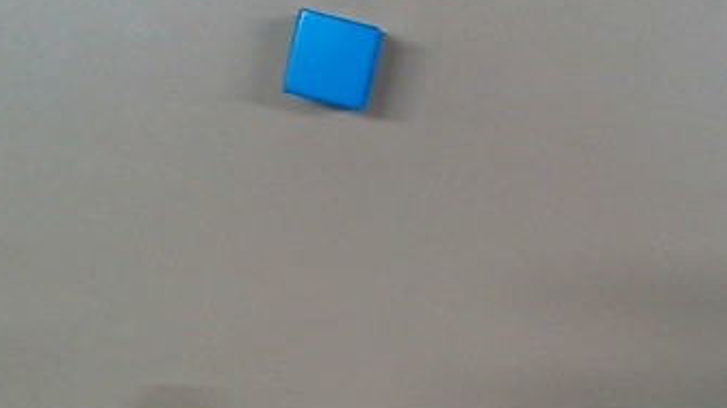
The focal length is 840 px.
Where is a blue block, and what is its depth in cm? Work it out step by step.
Position in the image: (330, 59)
Endpoints: (289, 49), (374, 70)
Apparent span = √((374 − 289)² + (70 − 49)²) = 88 px
True span ≈ 5.1 cm
Depth = focal length × true span ÷ apparent span = 840 × 5.1 ÷ 88 = 48.7 cm
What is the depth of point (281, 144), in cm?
55.3
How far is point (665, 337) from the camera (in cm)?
58.8
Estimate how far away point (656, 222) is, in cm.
57.0
